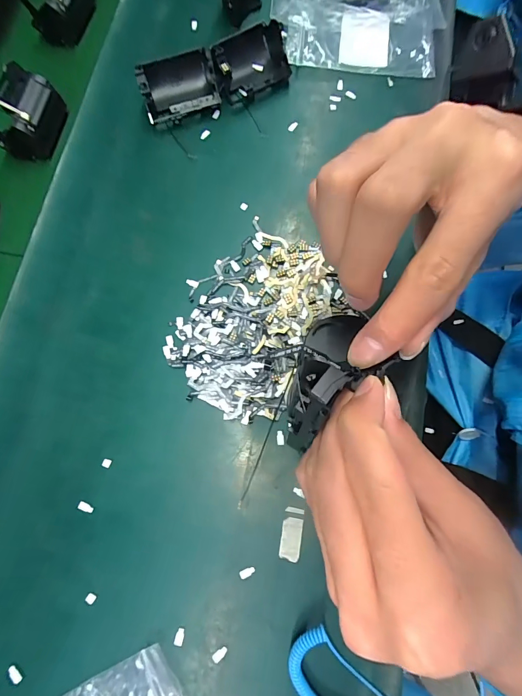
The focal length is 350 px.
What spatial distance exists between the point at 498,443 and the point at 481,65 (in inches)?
12.71

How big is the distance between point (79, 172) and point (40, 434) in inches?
9.52

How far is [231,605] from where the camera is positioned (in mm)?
256

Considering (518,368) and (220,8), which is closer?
(518,368)

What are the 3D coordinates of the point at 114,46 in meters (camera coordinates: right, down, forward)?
(-0.154, -0.318, 0.374)

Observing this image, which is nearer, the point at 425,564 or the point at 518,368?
the point at 425,564

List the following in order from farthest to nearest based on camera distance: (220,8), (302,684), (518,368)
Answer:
(220,8)
(518,368)
(302,684)

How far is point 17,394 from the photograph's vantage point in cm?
28.8

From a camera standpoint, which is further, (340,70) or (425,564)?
(340,70)

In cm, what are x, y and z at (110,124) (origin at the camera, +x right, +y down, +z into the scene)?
(-15.0, -22.2, 35.3)

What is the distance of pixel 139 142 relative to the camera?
0.351 meters

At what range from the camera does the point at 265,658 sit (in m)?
0.250

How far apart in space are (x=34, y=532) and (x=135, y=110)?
390 mm

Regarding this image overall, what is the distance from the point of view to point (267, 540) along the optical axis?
267mm

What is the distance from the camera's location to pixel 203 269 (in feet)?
1.043

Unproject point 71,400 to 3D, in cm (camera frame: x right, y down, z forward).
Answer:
(-15.7, 4.4, 29.3)

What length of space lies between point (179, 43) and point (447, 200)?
1.319 ft

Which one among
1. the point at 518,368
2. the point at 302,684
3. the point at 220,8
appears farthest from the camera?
the point at 220,8

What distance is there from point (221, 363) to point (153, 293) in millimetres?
93

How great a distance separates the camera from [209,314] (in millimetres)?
304

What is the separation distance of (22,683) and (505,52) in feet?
1.662

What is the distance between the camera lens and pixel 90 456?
283 millimetres

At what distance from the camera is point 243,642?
250mm
